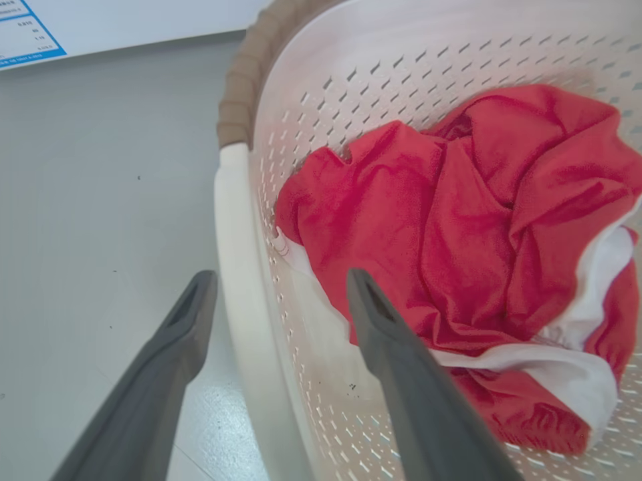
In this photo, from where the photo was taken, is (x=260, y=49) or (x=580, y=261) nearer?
(x=260, y=49)

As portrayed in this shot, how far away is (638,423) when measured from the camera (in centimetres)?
18.6

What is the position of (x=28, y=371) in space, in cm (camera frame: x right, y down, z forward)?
(-19.9, 9.0, 19.7)

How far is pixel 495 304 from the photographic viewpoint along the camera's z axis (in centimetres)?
19.6

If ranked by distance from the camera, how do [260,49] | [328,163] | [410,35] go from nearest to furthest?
[260,49] → [410,35] → [328,163]

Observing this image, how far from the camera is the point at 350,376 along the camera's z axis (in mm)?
216

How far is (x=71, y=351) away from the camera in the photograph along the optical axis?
0.669 ft

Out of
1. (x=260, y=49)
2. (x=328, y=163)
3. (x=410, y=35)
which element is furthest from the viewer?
(x=328, y=163)

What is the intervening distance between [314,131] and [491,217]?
4.48 inches

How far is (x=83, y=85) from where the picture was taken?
22.5 cm

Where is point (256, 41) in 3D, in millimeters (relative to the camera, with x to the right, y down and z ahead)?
(-21, -65, 108)

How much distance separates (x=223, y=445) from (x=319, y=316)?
0.11 m

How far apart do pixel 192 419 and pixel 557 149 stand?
27.7 cm

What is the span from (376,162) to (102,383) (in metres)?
0.24

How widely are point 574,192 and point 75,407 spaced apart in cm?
33.3

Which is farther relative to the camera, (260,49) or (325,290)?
(325,290)

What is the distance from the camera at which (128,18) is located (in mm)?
189

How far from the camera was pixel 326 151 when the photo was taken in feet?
0.68

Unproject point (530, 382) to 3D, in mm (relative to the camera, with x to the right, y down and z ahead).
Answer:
(102, 69, 165)

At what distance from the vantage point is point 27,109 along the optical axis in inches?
8.41

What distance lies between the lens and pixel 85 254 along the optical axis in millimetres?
214

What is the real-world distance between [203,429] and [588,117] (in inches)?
12.08
